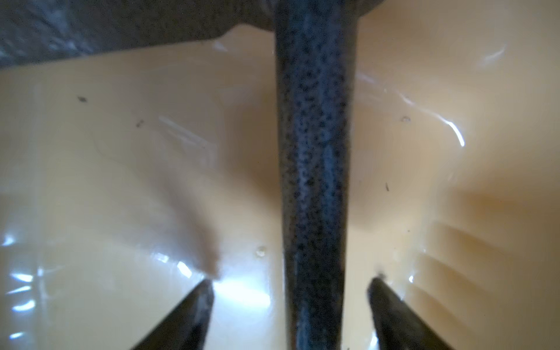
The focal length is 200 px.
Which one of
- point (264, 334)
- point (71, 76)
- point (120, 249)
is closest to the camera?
point (71, 76)

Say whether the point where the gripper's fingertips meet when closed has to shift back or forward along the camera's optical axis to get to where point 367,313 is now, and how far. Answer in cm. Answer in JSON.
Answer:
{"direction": "forward", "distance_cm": 4.1}

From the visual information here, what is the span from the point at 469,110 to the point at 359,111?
2.28 inches

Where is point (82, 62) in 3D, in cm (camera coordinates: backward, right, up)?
(-6.7, -7.0, 3.7)

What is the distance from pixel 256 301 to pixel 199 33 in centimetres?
12.2

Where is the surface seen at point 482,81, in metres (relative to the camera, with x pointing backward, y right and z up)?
(-0.091, 0.091, 0.042)

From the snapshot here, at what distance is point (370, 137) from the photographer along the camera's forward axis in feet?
0.319

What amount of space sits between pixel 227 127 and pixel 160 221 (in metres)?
0.050

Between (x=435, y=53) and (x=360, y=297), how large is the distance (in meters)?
0.130

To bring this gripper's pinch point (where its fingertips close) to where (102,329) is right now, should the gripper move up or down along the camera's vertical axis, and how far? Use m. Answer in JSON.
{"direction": "down", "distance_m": 0.020}

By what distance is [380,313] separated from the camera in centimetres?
8.1

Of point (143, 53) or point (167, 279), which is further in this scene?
point (167, 279)

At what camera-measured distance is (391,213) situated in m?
0.114

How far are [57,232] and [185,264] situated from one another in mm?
51

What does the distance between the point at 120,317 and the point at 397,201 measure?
6.11 inches

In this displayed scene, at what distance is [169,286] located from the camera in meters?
0.098

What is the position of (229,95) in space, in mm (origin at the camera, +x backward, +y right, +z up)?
(-79, -23, 31)

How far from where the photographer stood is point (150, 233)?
8.8 cm

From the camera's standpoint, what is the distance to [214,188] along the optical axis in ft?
0.290

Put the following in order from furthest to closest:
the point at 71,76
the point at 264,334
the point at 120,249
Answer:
the point at 264,334 > the point at 120,249 > the point at 71,76

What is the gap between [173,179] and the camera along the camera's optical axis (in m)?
0.084

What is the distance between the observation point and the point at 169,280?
9.7 cm

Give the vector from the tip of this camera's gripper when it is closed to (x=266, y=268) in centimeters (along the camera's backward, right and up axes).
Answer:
(-1.1, -1.1, 0.4)

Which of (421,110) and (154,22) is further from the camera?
(421,110)

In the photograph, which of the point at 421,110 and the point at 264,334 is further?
the point at 264,334

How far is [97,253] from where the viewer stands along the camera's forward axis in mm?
86

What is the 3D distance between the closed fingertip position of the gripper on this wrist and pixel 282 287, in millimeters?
18
